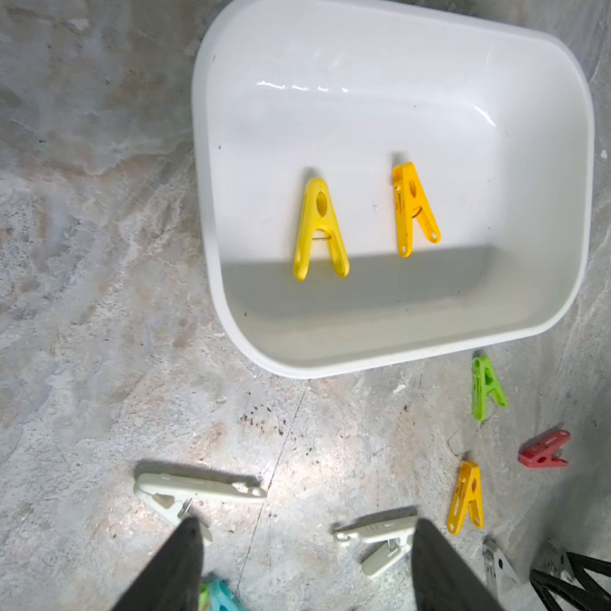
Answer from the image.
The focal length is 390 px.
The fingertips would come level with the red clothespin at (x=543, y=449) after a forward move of nineteen centimetres.
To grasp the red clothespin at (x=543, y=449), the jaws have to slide right.
